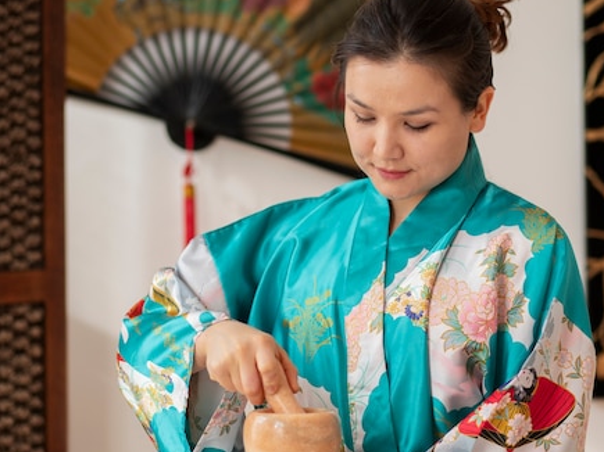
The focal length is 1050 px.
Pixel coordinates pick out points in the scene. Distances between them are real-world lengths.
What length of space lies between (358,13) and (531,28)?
187cm

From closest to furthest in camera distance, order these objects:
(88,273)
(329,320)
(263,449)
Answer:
1. (263,449)
2. (329,320)
3. (88,273)

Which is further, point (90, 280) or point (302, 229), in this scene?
point (90, 280)

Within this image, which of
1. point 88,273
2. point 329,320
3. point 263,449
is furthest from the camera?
point 88,273

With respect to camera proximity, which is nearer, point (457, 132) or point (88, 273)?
point (457, 132)

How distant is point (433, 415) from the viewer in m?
1.27

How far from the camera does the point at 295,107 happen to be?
9.81 feet

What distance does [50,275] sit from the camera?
93.2 inches

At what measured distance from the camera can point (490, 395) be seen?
122 cm

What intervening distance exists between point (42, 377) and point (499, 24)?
1.47 metres

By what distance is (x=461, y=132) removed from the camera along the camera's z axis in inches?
49.1

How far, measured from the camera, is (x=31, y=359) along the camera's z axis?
2.37m

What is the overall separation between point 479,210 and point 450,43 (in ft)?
0.74

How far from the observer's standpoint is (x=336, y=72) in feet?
9.53

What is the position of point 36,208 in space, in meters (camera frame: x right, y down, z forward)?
(-0.59, -0.04, 2.37)

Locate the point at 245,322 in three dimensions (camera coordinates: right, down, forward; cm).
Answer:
(-8, 13, 143)

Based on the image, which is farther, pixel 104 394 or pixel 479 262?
pixel 104 394

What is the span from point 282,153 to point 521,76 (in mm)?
740

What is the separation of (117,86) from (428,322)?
1870mm

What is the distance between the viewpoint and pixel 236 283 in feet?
4.65

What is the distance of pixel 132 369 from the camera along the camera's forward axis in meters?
1.40

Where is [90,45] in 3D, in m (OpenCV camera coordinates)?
(-0.58, -0.50, 2.92)

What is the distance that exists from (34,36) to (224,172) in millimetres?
802
